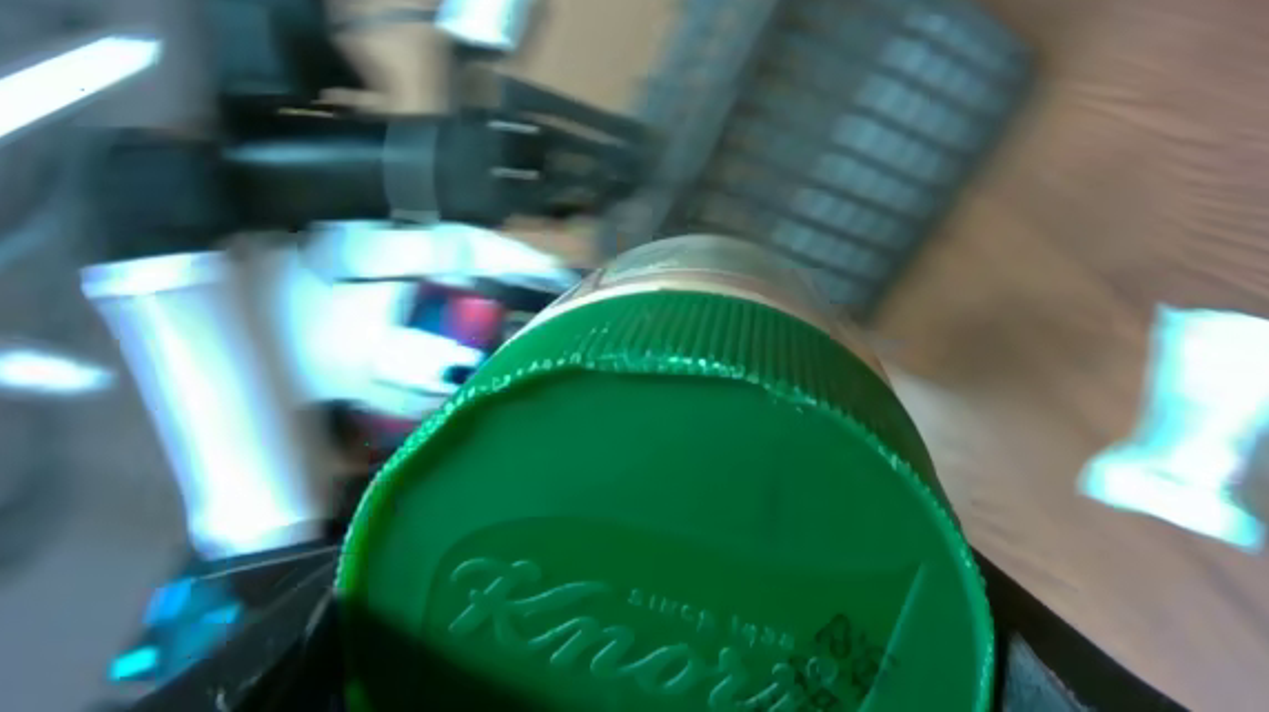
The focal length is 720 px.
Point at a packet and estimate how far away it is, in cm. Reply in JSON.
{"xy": [1247, 371], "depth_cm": 37.5}
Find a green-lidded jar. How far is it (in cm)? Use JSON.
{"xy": [655, 535], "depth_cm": 6.9}
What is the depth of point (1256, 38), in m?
0.460
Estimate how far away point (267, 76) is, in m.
0.348
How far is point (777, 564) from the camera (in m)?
0.068
